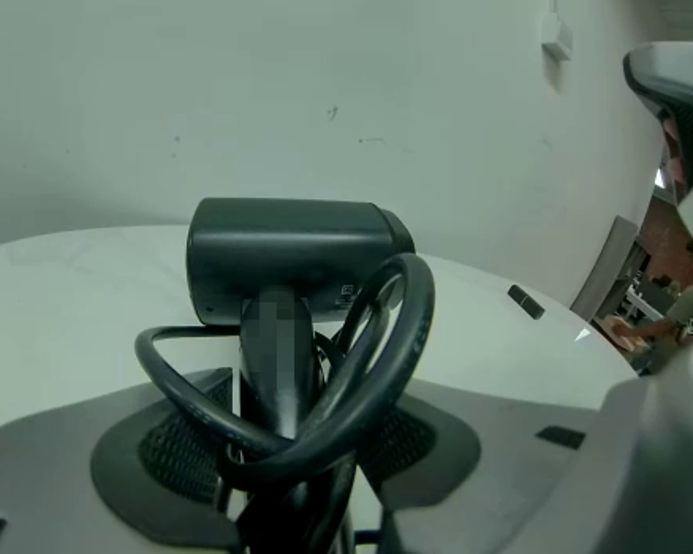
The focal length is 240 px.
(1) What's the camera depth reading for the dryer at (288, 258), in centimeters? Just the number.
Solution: 11.2
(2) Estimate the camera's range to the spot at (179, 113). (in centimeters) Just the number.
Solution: 25.2
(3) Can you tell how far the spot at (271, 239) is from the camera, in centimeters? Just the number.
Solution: 10.8
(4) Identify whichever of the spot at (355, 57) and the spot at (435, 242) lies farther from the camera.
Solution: spot at (435, 242)
